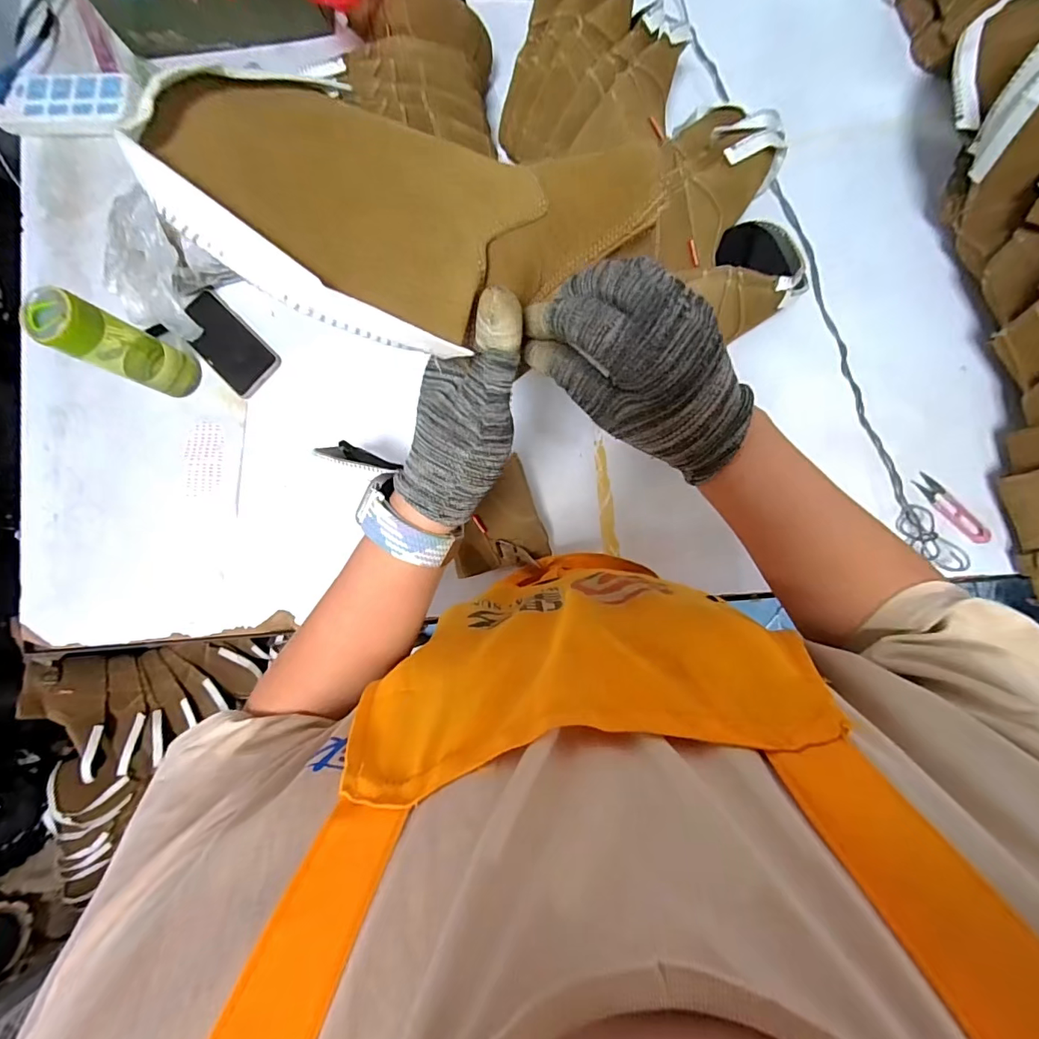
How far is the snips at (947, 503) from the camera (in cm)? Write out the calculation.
Opposite edges: (919, 476), (989, 542)
Physical span: about 11.3 cm
Apparent span = sqrt((989 - 919)^2 + (542 - 476)^2) = 96 px
Focal length: about 490 px
Depth = focal length * physical span / apparent span = 490 * 11.3 / 96 = 57.7 cm
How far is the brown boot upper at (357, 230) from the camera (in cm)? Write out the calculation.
Opposite edges: (124, 130), (642, 231)
Physical span: about 26.0 cm
Apparent span = sqrt((642 - 124)^2 + (231 - 130)^2) = 528 px
Depth = focal length * physical span / apparent span = 490 * 26.0 / 528 = 24.1 cm
